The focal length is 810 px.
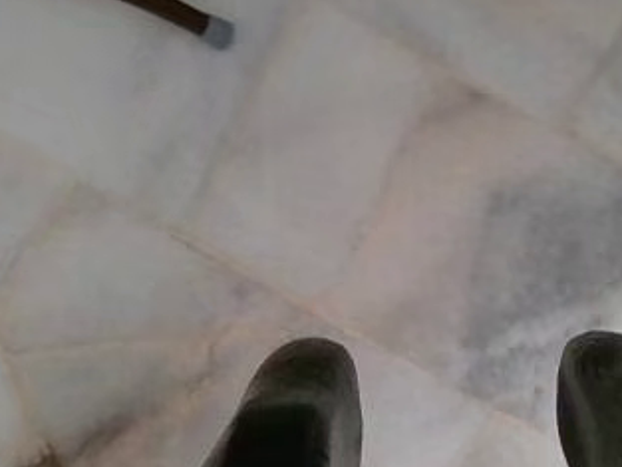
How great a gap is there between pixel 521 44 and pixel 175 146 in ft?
1.039

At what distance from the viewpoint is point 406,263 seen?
67.1cm

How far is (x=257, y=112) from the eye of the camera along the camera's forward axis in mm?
718

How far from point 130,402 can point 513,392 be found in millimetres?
311

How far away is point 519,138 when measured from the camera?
694 mm

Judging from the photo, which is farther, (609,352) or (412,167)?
(412,167)

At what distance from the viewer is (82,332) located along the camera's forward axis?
675 millimetres

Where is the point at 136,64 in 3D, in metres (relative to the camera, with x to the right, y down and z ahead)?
(-0.152, -0.147, 0.740)

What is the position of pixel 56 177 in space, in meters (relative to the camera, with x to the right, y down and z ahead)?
(-0.216, -0.046, 0.716)

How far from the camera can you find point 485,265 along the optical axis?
0.665 m

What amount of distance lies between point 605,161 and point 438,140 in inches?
5.70

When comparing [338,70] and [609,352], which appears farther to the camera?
[338,70]

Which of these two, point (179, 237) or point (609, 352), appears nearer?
point (609, 352)

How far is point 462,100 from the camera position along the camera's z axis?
707mm

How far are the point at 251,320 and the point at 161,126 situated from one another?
190 mm

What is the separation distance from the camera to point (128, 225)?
698 millimetres

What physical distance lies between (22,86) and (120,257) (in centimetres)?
18.3

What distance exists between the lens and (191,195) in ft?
2.301

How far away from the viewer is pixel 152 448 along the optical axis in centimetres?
64.5

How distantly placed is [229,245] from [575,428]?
0.603 meters

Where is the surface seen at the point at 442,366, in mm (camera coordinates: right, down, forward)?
(107, 109, 645)
